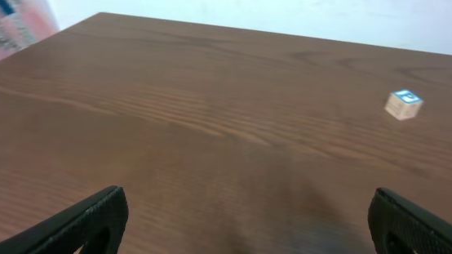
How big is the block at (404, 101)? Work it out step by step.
Real size ≈ 4.2 cm
Edges: (396, 118), (410, 91)
Size in the image = √((410 − 396)² + (118 − 91)²) = 30 px
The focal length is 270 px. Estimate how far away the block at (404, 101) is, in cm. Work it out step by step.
Distance from the camera = focal length × real size ÷ size in the image = 270 × 4.2 ÷ 30 = 37.8 cm
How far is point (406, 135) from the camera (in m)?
0.349
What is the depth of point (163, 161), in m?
0.307
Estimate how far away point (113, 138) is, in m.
0.333
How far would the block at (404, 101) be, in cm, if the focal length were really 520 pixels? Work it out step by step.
Distance from the camera = focal length × real size ÷ size in the image = 520 × 4.2 ÷ 30 = 72.8 cm
